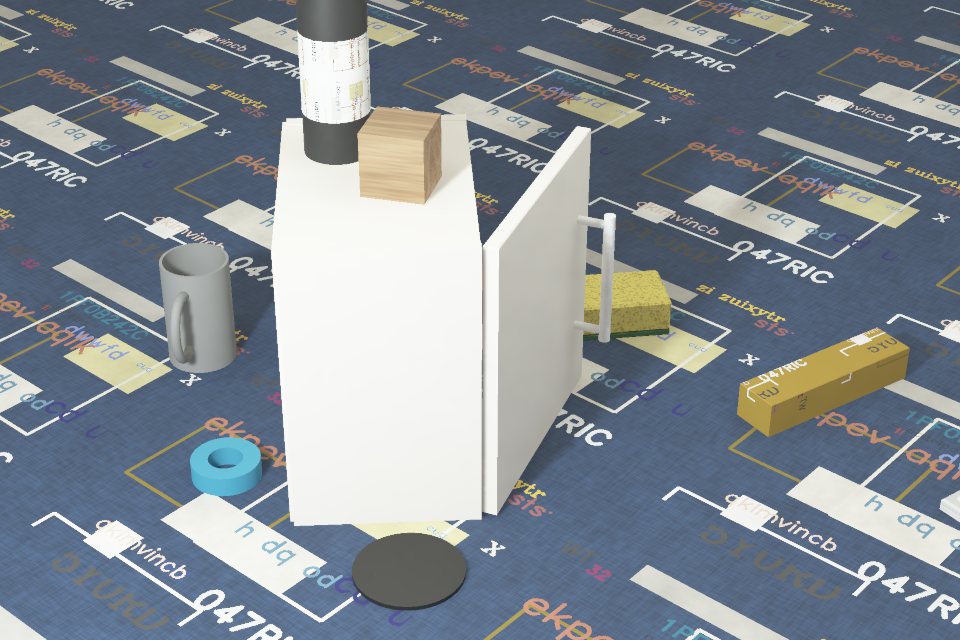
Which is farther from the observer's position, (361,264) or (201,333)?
(201,333)

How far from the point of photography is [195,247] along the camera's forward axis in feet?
5.704

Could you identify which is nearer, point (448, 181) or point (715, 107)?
point (448, 181)

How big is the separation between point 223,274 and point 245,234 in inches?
11.14

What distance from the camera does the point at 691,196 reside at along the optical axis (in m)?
2.059

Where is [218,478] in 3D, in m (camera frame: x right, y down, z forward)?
(-0.234, 0.142, 1.563)

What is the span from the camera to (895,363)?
1712 mm

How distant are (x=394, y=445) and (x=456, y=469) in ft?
0.196

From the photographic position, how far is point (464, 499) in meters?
1.532

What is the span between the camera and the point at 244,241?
196.6cm

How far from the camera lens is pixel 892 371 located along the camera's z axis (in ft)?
5.628

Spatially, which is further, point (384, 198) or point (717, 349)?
point (717, 349)

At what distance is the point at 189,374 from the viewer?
5.704ft

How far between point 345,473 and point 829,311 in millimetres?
603

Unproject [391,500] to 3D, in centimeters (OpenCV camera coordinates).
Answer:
(-7.7, 15.8, 152.8)

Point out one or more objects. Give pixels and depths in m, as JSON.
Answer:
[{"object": "coaster", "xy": [409, 571], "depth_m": 1.478}, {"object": "mug", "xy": [198, 307], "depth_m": 1.701}]

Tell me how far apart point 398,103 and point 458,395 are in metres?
0.879

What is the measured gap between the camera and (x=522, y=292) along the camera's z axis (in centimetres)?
148.6
